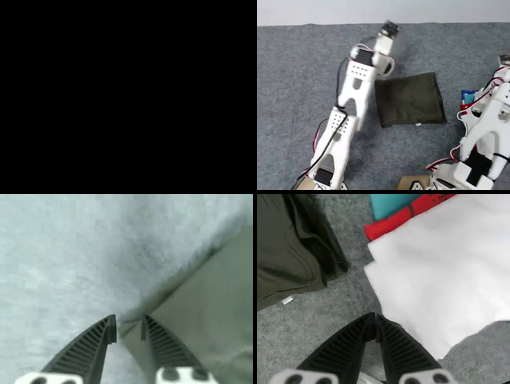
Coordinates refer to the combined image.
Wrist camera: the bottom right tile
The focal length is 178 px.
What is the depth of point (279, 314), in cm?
24.5
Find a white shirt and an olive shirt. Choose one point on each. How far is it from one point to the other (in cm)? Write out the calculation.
White shirt: at (443, 273), depth ≈ 16.1 cm
Olive shirt: at (289, 246), depth ≈ 20.9 cm
Gap across the image ≈ 16.8 cm
Depth gap = 20.9 - 16.1 = 4.8 cm
Total distance = √(gap across the image² + depth gap²) = √(16.8² + 4.8²) = 17.5 cm
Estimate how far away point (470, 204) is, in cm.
14.9
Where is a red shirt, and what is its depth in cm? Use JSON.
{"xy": [395, 222], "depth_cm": 16.3}
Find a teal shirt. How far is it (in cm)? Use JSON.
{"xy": [391, 202], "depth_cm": 17.0}
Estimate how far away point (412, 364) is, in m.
0.085
